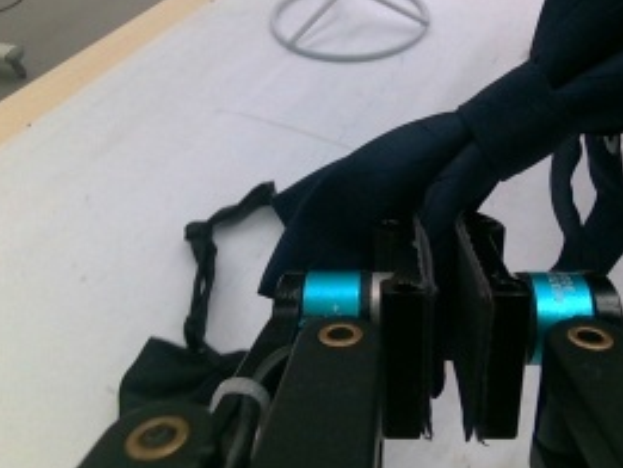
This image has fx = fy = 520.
The extra depth of pixel <79, 68> over pixel <132, 237> is 155 millimetres.
Checking pixel <258, 261> against pixel <182, 397>, the one with less depth is pixel <182, 397>.
When pixel <335, 37> and pixel <287, 323> are compared by distance to the camera, the closer is pixel <287, 323>.
Pixel <182, 397> and pixel <399, 388> are 169 millimetres apart.
Pixel <399, 388> is at a depth of 82 millimetres.
The distance separating pixel <335, 37> and pixel <258, 261> is roughly 233 millimetres.
